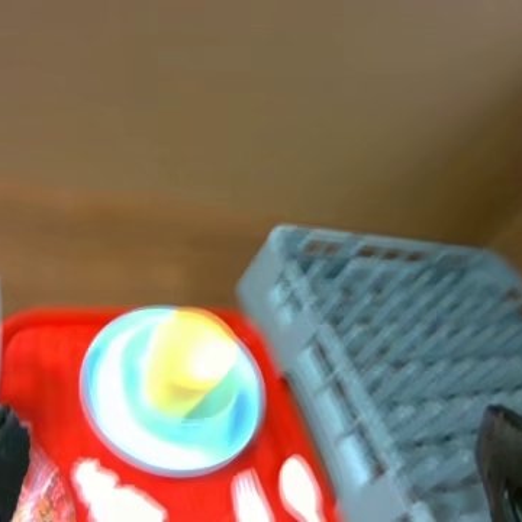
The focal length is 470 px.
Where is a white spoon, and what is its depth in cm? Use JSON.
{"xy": [300, 495], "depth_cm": 44.9}
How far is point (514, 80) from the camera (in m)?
0.766
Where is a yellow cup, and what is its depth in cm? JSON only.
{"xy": [195, 348], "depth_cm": 42.2}
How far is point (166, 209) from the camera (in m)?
0.715
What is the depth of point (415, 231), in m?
0.989
